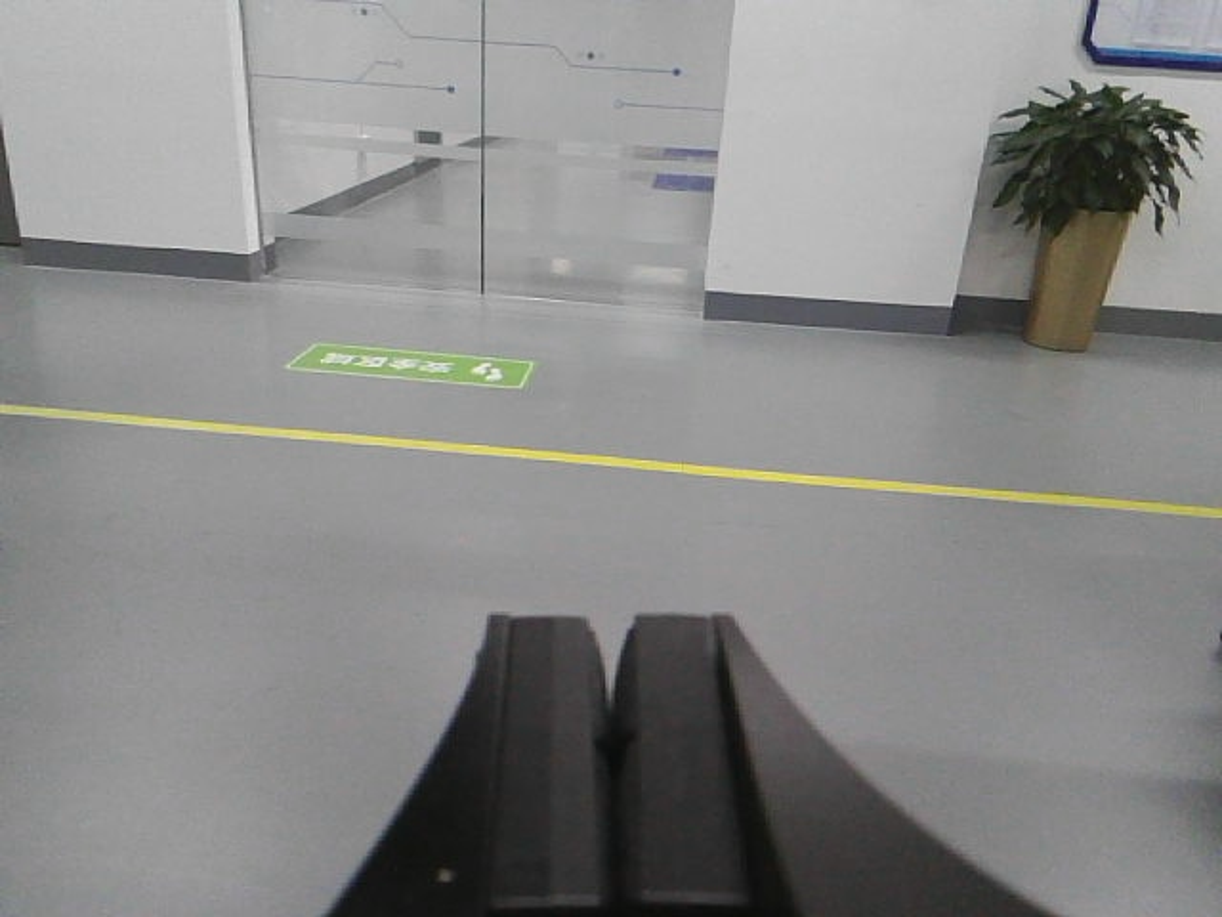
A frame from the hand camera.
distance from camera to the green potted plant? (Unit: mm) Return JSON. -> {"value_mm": 3286}
